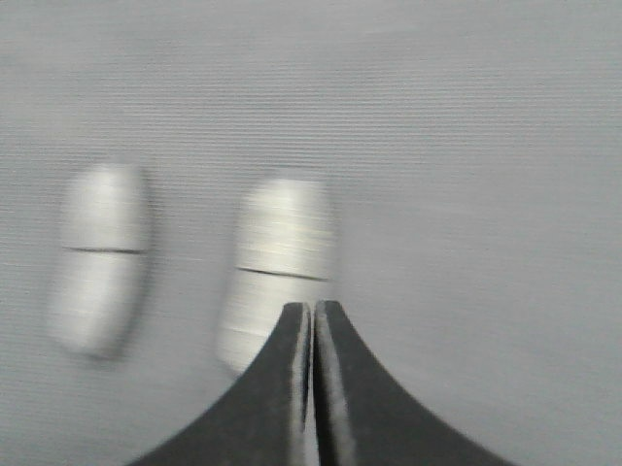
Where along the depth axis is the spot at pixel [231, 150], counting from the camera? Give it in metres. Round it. It's about 0.26 metres away.
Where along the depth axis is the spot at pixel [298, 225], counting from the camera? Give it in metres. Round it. It's about 0.24 metres away.
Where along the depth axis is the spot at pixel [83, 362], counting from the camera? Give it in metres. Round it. It's about 0.26 metres away.
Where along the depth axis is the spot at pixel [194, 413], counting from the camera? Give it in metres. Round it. It's about 0.24 metres away.
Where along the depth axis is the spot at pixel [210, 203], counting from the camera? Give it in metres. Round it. It's about 0.26 metres away.
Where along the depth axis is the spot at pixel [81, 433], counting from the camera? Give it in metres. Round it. It's about 0.25 metres away.
